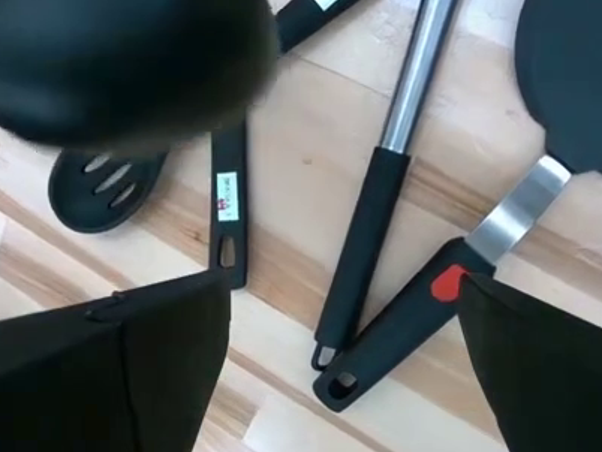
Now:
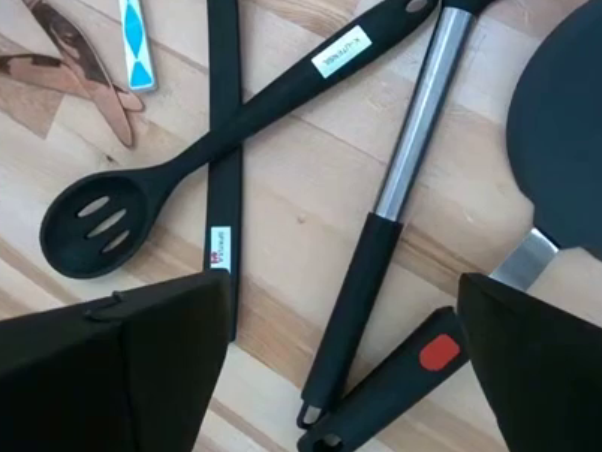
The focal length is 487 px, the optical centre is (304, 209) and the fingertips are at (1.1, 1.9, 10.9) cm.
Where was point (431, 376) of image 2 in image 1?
[442, 309]
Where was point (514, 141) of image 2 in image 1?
[523, 65]
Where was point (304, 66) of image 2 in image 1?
[302, 0]
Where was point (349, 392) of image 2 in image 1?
[363, 330]
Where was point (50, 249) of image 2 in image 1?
[59, 205]
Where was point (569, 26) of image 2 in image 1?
out of view
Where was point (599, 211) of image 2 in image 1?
out of view
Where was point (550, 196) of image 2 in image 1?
[561, 120]
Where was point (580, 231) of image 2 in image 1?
[592, 154]
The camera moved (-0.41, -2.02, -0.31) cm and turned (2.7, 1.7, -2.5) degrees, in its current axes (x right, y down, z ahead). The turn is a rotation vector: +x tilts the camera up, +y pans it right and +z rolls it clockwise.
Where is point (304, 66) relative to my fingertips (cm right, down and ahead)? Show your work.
Match in image 1: (302, 0)
Lens distortion: small
Corrected for the turn = (302, 0) rotated by (-2.7, -1.7, 2.5) degrees = (296, 26)
Disparity in y = 26 − 66 = -40 px
Pixels from centre = 26 − 209 = -183 px
Depth = (focal length × move down − pixels from centre × move ahead) / disparity = (487 × (-2.02) − (-183) × (-0.31)) / (-40) = (-983.74 − 56.73) / (-40) = -1040.47 / (-40) = 26.0 cm
Right of the camera = (x − centre x) × depth / focal length = (304 − 304) × 26.0 / 487 = 0.0 cm
Down from the camera = (y − centre y) × depth / focal length = (66 − 209) × 26.0 / 487 = -7.6 cm
From the fingertips = (right, down, depth) − fingertips = (0.0, -7.6, 26.0) − (1.1, 1.9, 10.9) = (-1.1, -9.5, 15.1) cm
If I closed now, would that point be between the fingertips? no
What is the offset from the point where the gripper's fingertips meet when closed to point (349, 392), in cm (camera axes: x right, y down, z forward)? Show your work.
Match in image 1: (363, 330)
Lens distortion: small
Corrected for the turn = (363, 330) rotated by (-2.7, -1.7, 2.5) degrees = (343, 356)
Disparity in y = 356 − 392 = -36 px
Pixels from centre = 356 − 209 = 147 px
Depth = (focal length × move down − pixels from centre × move ahead) / disparity = (487 × (-2.02) − 147 × (-0.31)) / (-36) = (-983.74 − (-45.57)) / (-36) = -938.17 / (-36) = 26.1 cm
Right of the camera = (x − centre x) × depth / focal length = (349 − 304) × 26.1 / 487 = 2.4 cm
Down from the camera = (y − centre y) × depth / focal length = (392 − 209) × 26.1 / 487 = 9.8 cm
From the fingertips = (right, down, depth) − fingertips = (2.4, 9.8, 26.1) − (1.1, 1.9, 10.9) = (1.3, 7.9, 15.2) cm
If I closed now, would that point be between the fingertips? no
